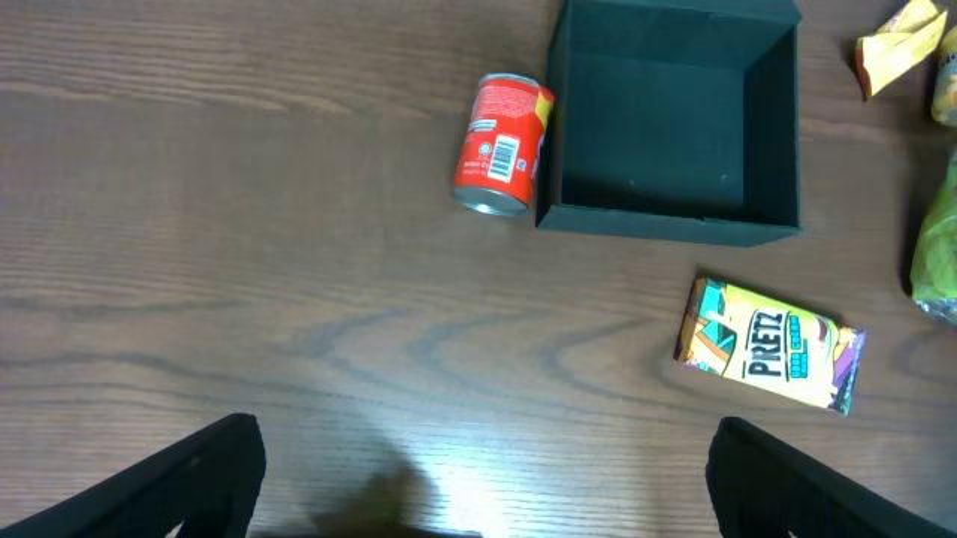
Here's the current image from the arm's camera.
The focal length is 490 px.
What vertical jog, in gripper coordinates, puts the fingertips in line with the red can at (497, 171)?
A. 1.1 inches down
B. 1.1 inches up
A
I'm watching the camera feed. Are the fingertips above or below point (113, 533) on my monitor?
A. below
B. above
B
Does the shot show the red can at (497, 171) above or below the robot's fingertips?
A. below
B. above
B
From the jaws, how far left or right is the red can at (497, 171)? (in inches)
0.4 inches right
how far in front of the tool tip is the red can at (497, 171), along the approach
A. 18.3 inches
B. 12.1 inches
B
